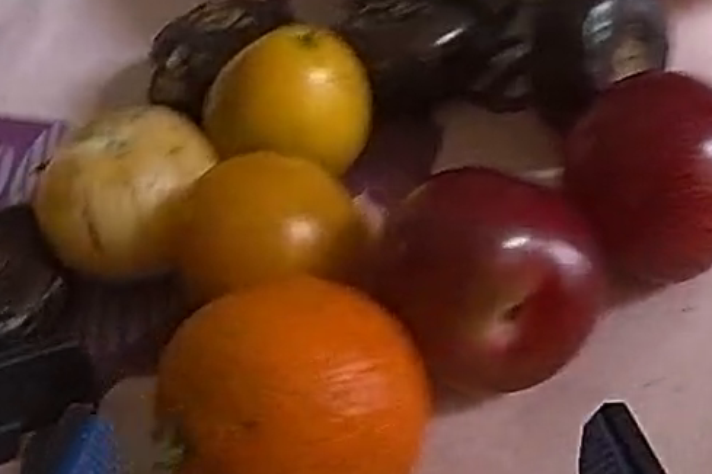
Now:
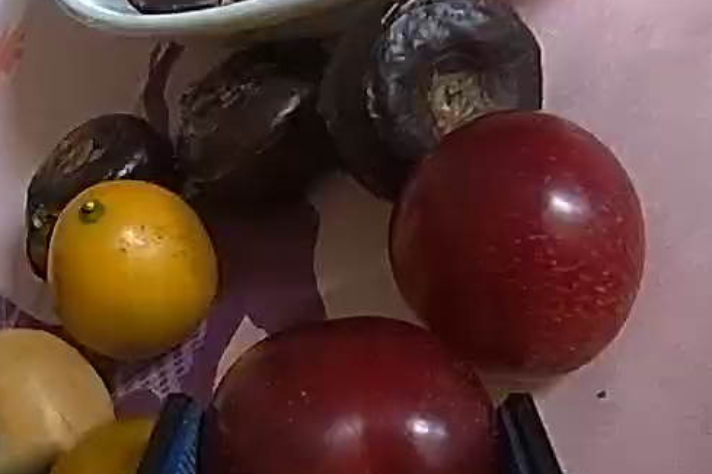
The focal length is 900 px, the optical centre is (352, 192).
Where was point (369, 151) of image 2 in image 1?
[543, 78]
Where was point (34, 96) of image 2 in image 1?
out of view
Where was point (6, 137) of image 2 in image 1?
out of view
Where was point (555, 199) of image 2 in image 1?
out of view
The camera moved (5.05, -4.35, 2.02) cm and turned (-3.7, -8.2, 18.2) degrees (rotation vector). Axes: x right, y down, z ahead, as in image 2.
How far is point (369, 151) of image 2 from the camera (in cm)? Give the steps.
In image 1: (543, 78)
Lens distortion: small
With the camera's turn undone = (543, 78) rotated by (3.7, 8.2, -18.2) degrees = (626, -64)
Shift in x = 626 - 369 = 257 px
Pixels from centre = 626 - 352 = 274 px
Depth = (focal length · move right - pixels from centre · move ahead) / shift = (900 · 5.05 - 274 · 2.02) / 257 = (4545 - 553.48) / 257 = 3991.52 / 257 = 15.5 cm
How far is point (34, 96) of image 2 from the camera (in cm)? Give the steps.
In image 1: out of view, so can't triangulate
Depth by eye ≈ 28.9 cm
